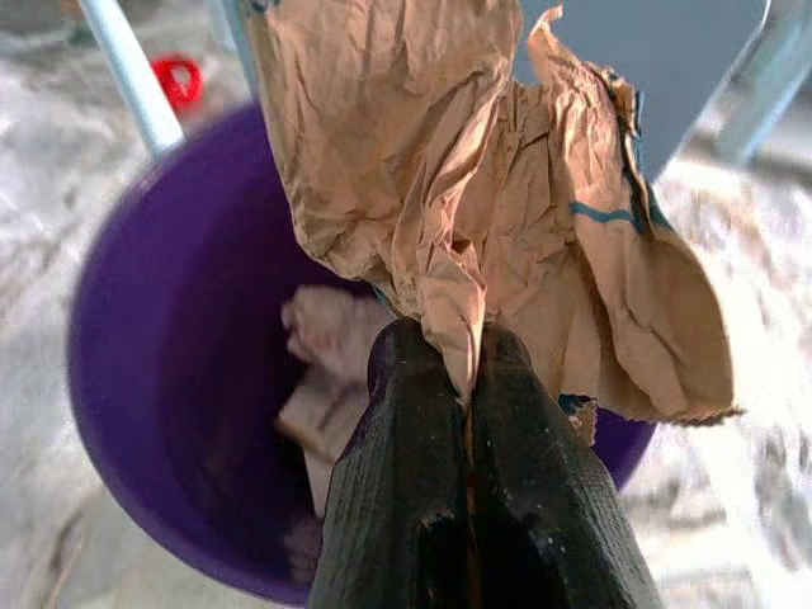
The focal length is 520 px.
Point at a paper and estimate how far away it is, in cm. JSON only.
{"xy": [480, 196], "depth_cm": 12.2}
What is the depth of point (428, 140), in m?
0.112
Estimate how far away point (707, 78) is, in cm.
34.4
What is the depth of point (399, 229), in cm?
10.1
